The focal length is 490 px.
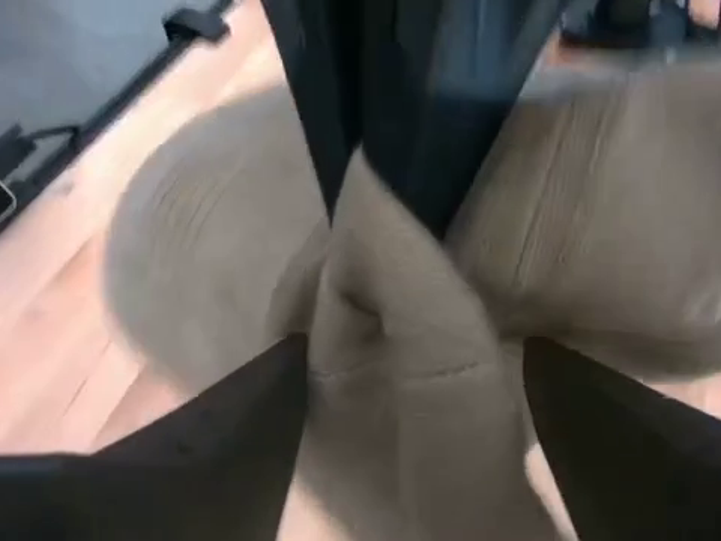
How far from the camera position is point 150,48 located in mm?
458

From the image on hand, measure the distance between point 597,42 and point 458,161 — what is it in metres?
0.493

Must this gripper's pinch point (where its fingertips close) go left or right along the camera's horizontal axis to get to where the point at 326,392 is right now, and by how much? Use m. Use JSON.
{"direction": "left", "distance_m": 0.021}

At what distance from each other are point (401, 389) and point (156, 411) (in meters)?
0.249

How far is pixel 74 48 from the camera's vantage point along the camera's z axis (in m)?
0.453

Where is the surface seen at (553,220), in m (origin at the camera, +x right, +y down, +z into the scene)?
(0.038, -0.010, 0.094)

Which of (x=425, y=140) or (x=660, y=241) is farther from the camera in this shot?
(x=660, y=241)

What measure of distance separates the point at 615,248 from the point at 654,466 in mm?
46

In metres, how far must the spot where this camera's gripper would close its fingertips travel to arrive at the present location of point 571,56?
0.481

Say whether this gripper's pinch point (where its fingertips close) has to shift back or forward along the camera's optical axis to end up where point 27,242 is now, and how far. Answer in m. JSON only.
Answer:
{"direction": "forward", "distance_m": 0.237}

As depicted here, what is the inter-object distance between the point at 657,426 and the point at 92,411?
30.6 centimetres

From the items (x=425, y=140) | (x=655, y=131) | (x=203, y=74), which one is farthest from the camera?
(x=203, y=74)

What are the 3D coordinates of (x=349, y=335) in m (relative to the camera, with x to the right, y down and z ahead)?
(-0.002, 0.012, 0.090)

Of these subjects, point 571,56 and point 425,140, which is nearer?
point 425,140

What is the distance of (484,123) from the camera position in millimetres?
76

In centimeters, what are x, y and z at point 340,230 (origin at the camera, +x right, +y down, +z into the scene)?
(-0.3, -0.7, 8.2)

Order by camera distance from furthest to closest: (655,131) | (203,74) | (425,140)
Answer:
(203,74)
(655,131)
(425,140)

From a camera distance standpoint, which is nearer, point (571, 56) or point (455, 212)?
point (455, 212)

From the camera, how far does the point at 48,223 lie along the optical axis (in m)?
0.355

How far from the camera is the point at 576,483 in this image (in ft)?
0.274

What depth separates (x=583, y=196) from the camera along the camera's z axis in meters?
0.094

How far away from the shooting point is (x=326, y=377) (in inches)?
3.79

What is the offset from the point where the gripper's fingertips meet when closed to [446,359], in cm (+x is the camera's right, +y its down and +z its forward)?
(0.0, -0.4, -2.7)

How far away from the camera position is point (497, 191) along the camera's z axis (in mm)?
93

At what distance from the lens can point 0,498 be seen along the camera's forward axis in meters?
0.036
